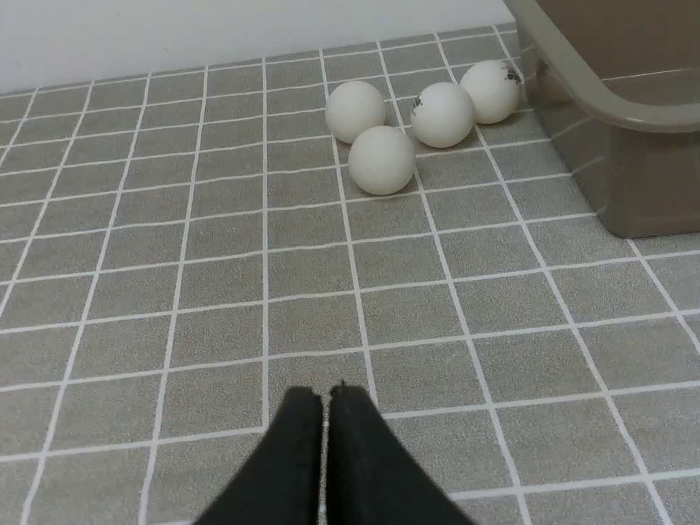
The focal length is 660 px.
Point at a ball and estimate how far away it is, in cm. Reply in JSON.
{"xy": [380, 162], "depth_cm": 37.8}
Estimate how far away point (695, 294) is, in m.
0.311
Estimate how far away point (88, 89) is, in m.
0.532
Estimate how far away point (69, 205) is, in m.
0.413
